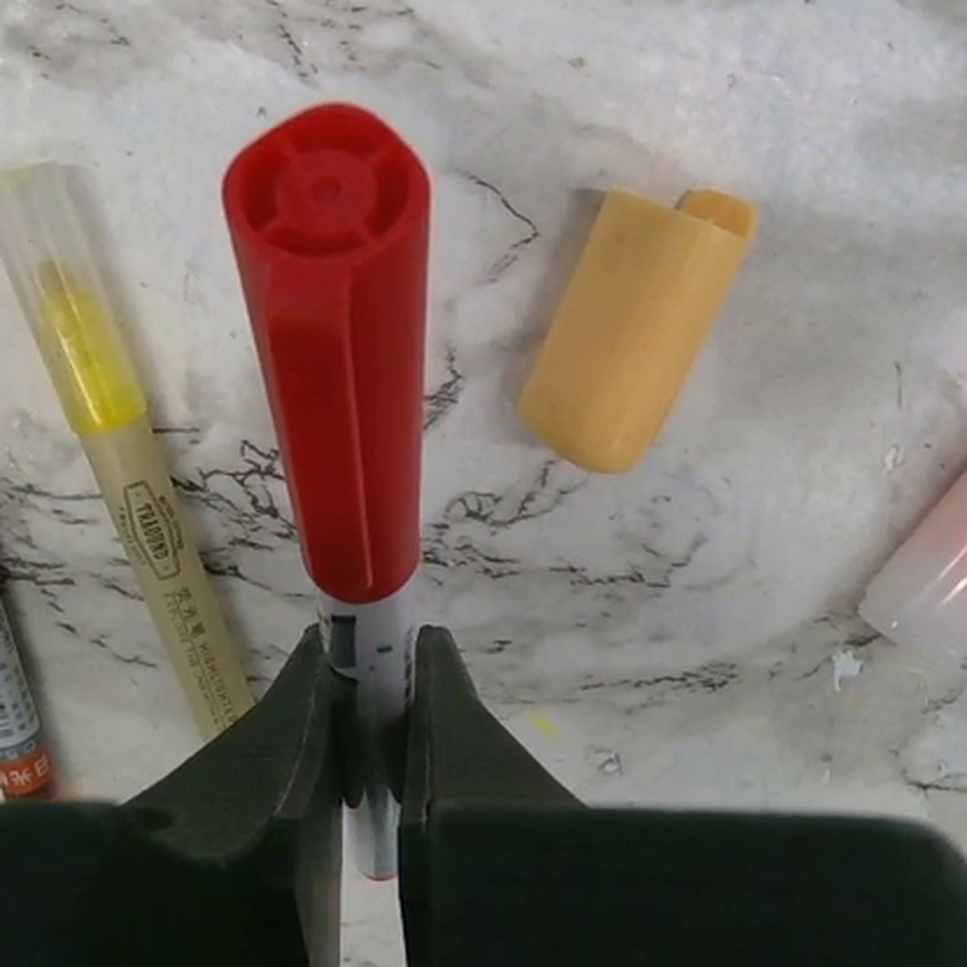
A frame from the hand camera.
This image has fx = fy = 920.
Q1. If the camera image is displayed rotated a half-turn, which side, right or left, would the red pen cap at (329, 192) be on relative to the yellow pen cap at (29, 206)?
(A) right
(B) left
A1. (B)

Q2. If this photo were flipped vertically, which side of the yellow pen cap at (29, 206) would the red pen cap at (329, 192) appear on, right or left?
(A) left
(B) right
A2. (B)

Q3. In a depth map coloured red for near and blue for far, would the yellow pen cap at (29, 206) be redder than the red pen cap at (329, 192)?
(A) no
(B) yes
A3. (A)

